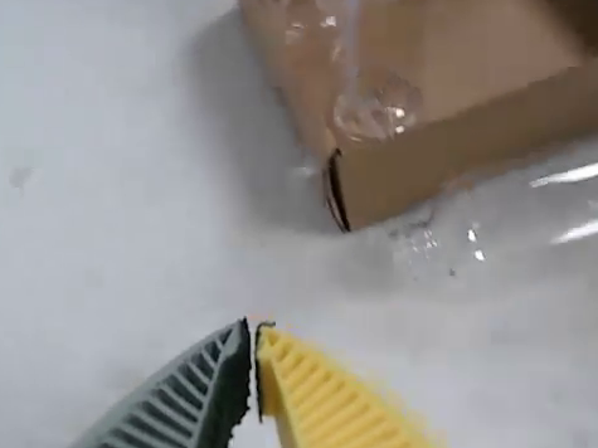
Please identify which of the spot at pixel <325, 296> and the spot at pixel <124, 24> is nearest the camera.
The spot at pixel <325, 296>

Please identify which of the spot at pixel <572, 9> and the spot at pixel <87, 413> is nearest the camera.
The spot at pixel <87, 413>

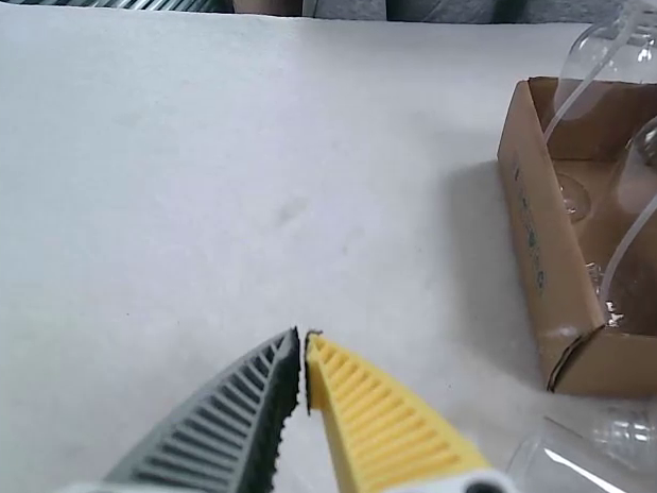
Please identify which of the spot at pixel <204, 135> and the spot at pixel <640, 366> is nearest the camera.
The spot at pixel <640, 366>

Please identify which of the spot at pixel <454, 155> and the spot at pixel <599, 398> is nearest the camera.
The spot at pixel <599, 398>

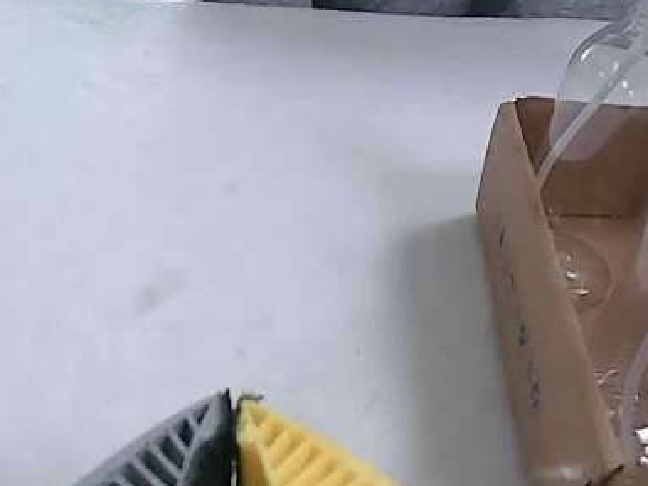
Please identify which of the spot at pixel <350, 392> and the spot at pixel <315, 78> is nearest the camera.
The spot at pixel <350, 392>

Please identify which of the spot at pixel <241, 172> and the spot at pixel <458, 421> is nearest the camera.
The spot at pixel <458, 421>

